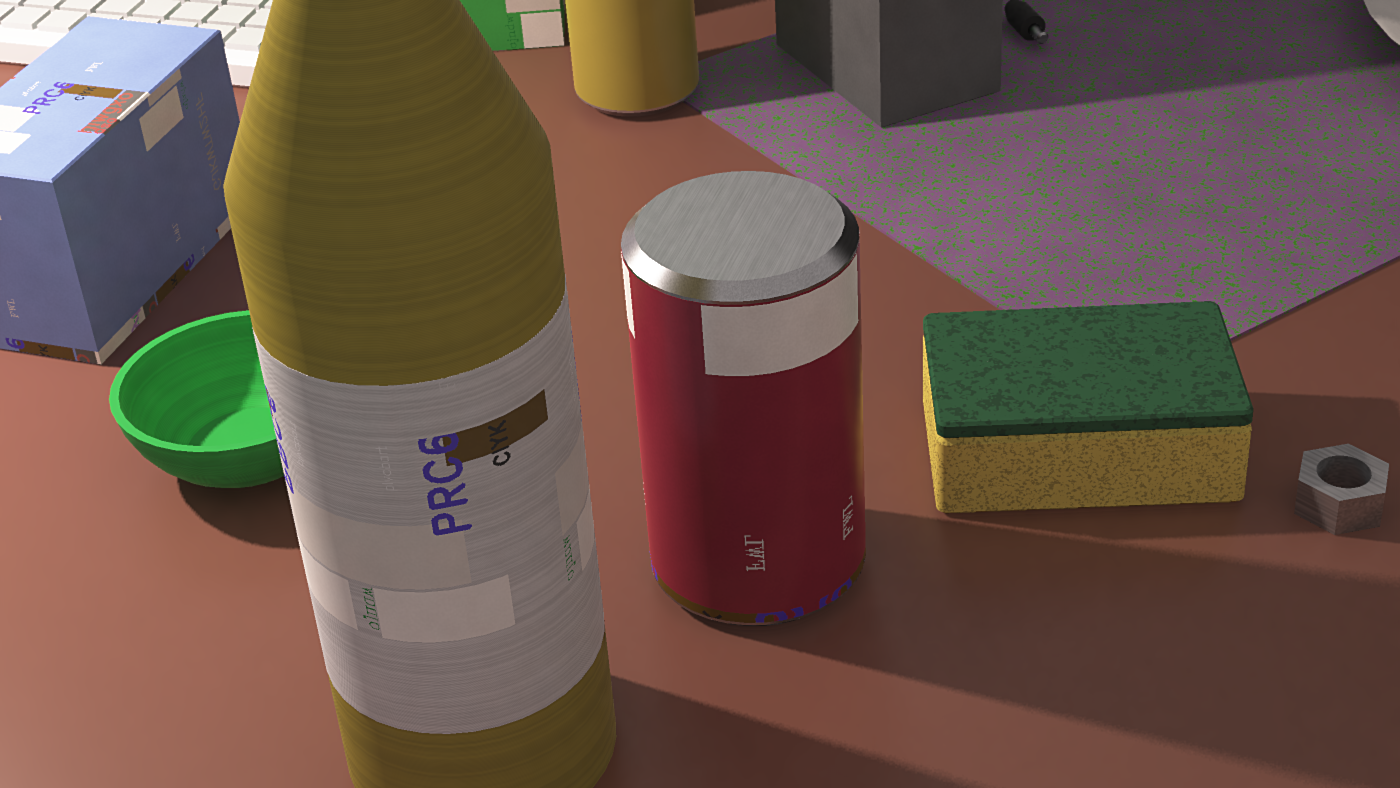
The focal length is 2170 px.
- Tell me which of the plug at (x=1026, y=21) and the box at (x=109, y=181) is more distant from the lens.
- The plug is further away.
- the camera and the nut at (x=1341, y=489) more than 200 centimetres apart?
- No
- how much further back is the point at (x=611, y=110) compared to the bowl at (x=200, y=404)
- It's 16.0 centimetres farther away.
- For this image, determine the depth of the point at (x=286, y=174).
- The depth is 47.4 centimetres.
- Please report the distance between the lens and the point at (x=906, y=336).
- I'd say 76.3 centimetres.
- Depth-wise, which is further back, the point at (x=99, y=78) or the point at (x=453, y=722)?
- That would be the point at (x=99, y=78).
